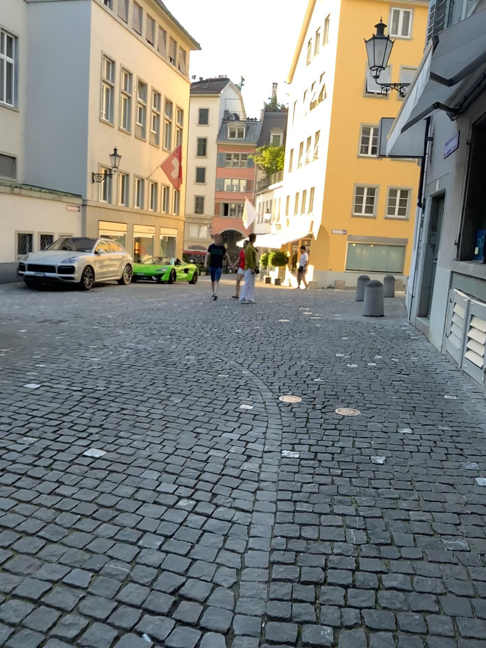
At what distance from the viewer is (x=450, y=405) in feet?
14.1

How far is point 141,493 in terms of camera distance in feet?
8.73

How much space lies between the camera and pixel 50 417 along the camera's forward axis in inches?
141

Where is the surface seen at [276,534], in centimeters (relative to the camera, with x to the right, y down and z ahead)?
(15, 96, 239)

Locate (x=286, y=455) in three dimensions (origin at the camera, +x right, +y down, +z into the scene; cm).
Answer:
(27, 84, 327)

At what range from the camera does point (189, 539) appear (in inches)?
90.6

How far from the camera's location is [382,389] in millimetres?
4715

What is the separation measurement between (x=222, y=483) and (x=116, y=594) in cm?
100

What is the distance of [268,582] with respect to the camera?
6.70 ft

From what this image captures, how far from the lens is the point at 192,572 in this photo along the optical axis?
6.83 feet

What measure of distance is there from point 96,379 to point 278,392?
1.56m

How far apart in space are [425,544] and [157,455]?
1.53 meters

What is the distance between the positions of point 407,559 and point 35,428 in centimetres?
231

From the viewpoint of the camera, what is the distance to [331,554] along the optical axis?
7.34ft

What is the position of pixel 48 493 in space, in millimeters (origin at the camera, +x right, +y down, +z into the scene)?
(-923, 841, 2572)

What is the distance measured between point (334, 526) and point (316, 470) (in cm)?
61

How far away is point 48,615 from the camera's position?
179 cm
